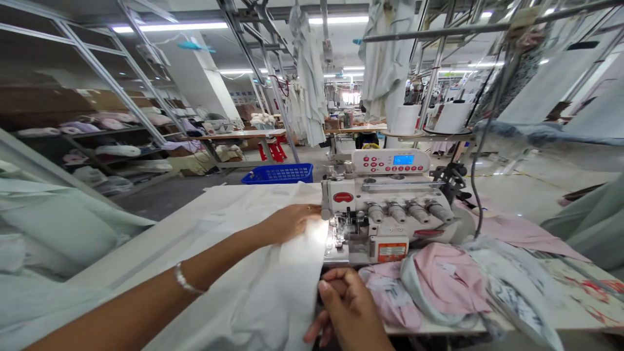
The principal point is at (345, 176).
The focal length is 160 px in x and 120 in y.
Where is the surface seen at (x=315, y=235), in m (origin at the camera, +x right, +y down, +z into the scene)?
(-0.056, 0.147, 0.291)

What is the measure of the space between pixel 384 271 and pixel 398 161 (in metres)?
0.277

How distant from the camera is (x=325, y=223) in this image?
1.047 ft

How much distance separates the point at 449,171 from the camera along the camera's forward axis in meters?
0.321

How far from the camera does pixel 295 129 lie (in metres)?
2.738

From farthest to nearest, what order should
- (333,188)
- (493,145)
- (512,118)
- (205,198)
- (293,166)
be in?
1. (293,166)
2. (205,198)
3. (493,145)
4. (512,118)
5. (333,188)

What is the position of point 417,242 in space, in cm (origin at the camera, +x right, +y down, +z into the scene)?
(14.9, 18.2, 32.2)

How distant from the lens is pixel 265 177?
212.9cm

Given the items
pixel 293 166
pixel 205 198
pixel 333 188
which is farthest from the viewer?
pixel 293 166

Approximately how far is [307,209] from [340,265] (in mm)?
140

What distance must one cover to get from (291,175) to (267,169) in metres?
0.335

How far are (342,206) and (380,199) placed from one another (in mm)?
67

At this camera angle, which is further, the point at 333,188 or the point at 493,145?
the point at 493,145

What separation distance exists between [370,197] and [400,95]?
823mm

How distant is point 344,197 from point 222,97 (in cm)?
498.8

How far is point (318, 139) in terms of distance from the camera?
1.507 m

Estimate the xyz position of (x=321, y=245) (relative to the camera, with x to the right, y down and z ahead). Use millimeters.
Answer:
(-43, 161, 272)

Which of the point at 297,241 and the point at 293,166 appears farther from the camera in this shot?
the point at 293,166

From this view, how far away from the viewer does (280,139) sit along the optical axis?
471.9 cm

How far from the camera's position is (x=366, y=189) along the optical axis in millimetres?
278

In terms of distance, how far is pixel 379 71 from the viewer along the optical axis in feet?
2.600

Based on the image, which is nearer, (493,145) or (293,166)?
(493,145)

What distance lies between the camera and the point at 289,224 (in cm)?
26.2
